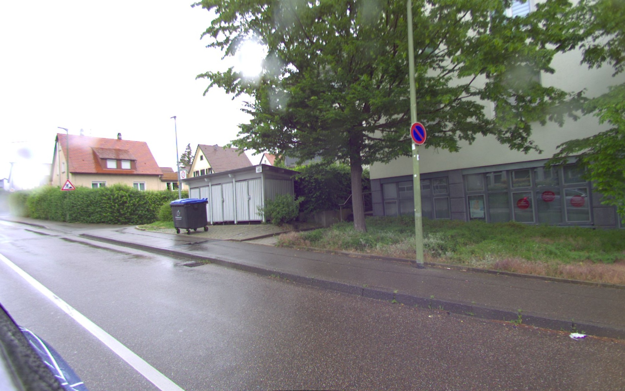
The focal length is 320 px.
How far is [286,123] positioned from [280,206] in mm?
4246

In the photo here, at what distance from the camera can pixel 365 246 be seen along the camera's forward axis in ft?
24.7

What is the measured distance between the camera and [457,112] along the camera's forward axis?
758 centimetres

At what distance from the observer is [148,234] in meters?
13.3

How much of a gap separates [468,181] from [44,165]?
83.5 metres

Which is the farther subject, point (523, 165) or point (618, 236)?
point (523, 165)

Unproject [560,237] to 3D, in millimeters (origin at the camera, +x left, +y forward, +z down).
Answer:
(-6149, 7905, 1026)

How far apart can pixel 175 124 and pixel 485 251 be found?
1811 cm

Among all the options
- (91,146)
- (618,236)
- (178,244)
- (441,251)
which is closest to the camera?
(441,251)

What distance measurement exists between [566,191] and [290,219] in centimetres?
873

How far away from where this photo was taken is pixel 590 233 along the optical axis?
8050mm

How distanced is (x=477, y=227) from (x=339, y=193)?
6293 mm

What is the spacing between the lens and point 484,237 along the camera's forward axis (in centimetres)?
813

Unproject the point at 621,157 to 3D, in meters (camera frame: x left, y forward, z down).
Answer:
(-5.48, 5.68, -0.63)

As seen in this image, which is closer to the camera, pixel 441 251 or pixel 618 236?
pixel 441 251

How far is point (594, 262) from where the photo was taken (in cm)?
548

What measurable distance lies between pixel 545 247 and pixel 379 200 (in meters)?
7.34

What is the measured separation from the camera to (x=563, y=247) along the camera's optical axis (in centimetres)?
623

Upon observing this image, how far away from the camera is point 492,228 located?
9.40 meters

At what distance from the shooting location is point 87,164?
1538 inches

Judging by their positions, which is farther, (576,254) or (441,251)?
(441,251)

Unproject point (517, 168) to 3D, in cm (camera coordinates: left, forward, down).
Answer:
(-666, 1030, -80)

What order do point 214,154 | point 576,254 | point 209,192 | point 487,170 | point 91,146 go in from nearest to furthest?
point 576,254 < point 487,170 < point 209,192 < point 91,146 < point 214,154
